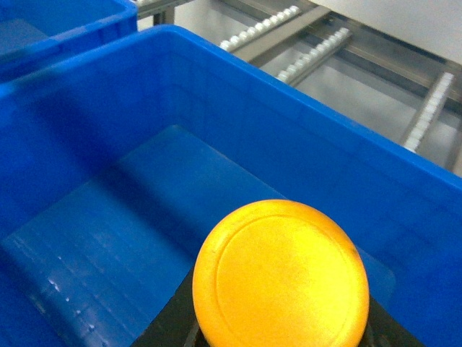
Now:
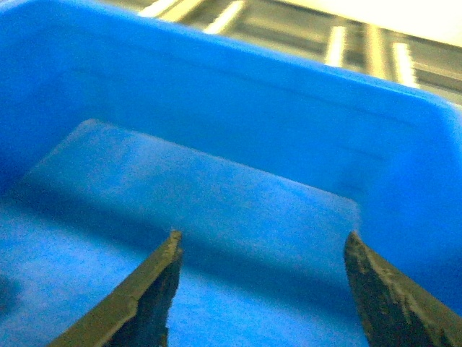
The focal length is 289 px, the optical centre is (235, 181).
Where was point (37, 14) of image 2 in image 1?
[159, 42]
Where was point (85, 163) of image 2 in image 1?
[162, 162]
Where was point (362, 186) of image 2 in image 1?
[404, 260]
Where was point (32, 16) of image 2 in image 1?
[156, 42]
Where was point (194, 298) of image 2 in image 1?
hidden
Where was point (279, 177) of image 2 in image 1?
hidden
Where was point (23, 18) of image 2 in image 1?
[148, 44]
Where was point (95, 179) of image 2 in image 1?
[166, 179]
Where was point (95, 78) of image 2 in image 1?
[189, 96]
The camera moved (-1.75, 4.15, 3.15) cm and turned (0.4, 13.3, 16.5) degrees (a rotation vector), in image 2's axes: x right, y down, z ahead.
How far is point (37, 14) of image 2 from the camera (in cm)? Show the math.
In image 1: (159, 42)
Lens distortion: small
Corrected for the turn = (159, 42) rotated by (-0.4, -13.3, -16.5) degrees = (40, 69)
Disparity in y = 69 − 14 = 55 px
Pixels from centre = 69 − 181 = -112 px
Depth = (focal length × move down − pixels from centre × move ahead) / disparity = (289 × 4.15 − (-112) × 3.15) / 55 = (1199.35 − (-352.8)) / 55 = 1552.15 / 55 = 28.2 cm
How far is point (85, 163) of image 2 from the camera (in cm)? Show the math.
In image 1: (162, 162)
Lens distortion: small
Corrected for the turn = (162, 162) rotated by (-0.4, -13.3, -16.5) degrees = (83, 196)
Disparity in y = 196 − 163 = 33 px
Pixels from centre = 196 − 181 = 15 px
Depth = (focal length × move down − pixels from centre × move ahead) / disparity = (289 × 4.15 − 15 × 3.15) / 33 = (1199.35 − 47.25) / 33 = 1152.1 / 33 = 34.9 cm
